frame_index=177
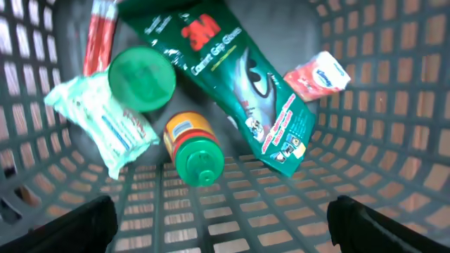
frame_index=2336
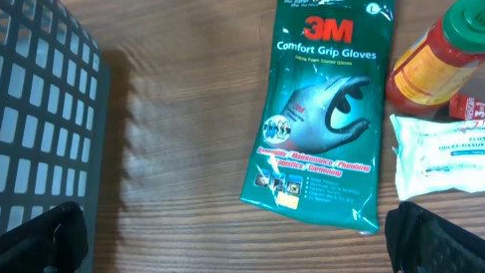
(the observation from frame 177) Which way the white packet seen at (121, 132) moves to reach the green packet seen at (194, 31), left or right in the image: right.
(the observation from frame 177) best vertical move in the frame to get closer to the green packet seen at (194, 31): up
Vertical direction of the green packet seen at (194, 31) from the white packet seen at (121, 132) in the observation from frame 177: up
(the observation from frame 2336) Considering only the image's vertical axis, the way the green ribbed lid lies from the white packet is up.
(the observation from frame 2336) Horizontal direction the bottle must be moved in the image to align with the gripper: left.
